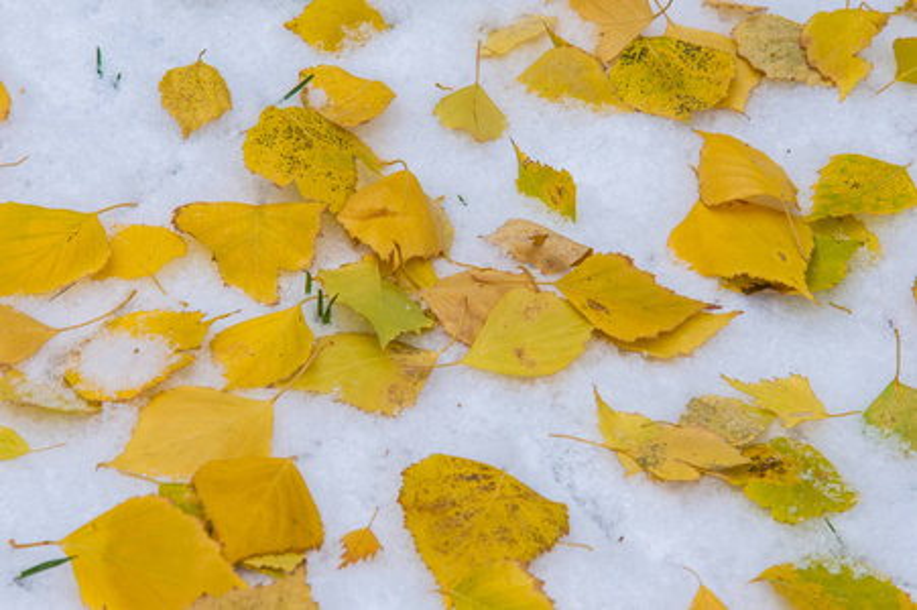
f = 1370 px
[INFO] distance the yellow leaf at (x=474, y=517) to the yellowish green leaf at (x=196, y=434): 84 millimetres
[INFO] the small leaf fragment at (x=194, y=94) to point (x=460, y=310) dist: 123 millimetres
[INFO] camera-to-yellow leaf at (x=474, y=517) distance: 383 millimetres
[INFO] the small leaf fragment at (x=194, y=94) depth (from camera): 463 millimetres
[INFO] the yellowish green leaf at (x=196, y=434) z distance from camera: 392 millimetres
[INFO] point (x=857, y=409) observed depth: 413 millimetres
